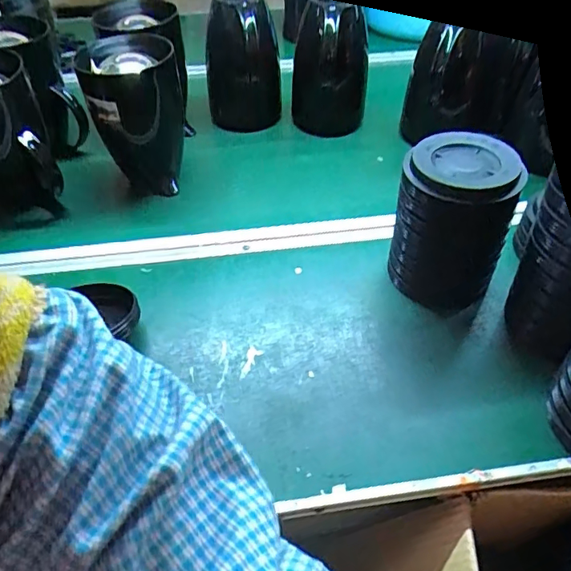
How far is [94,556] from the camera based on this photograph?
7.30 inches

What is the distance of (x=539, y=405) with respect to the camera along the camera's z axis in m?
0.516

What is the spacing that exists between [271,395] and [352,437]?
9.2 cm

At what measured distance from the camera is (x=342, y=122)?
3.012 feet

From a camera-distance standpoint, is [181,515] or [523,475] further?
[523,475]

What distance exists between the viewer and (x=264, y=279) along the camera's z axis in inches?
24.83

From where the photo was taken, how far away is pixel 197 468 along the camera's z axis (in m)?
0.225

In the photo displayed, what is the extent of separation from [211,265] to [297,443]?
0.265 meters

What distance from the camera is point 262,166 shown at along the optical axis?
2.755 ft

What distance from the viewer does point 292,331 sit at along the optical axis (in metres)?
0.568

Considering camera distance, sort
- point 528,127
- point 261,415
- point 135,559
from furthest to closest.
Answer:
1. point 528,127
2. point 261,415
3. point 135,559

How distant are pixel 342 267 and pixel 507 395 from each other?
0.807 ft

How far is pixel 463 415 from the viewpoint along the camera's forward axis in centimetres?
50.5

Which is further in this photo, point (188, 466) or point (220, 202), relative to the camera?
point (220, 202)

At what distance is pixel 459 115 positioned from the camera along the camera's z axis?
0.821 meters

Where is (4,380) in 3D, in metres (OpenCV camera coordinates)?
(-0.109, 0.037, 0.194)

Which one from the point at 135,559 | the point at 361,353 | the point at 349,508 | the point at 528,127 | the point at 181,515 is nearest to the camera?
the point at 135,559

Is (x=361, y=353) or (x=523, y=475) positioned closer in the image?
(x=523, y=475)

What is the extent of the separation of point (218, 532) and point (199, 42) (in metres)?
1.643

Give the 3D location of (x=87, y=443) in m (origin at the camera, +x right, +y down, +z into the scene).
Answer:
(-0.081, 0.065, 0.206)

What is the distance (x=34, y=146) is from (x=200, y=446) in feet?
1.869

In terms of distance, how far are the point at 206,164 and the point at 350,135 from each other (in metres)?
0.278

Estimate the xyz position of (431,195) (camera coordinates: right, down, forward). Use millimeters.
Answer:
(153, -95, 524)
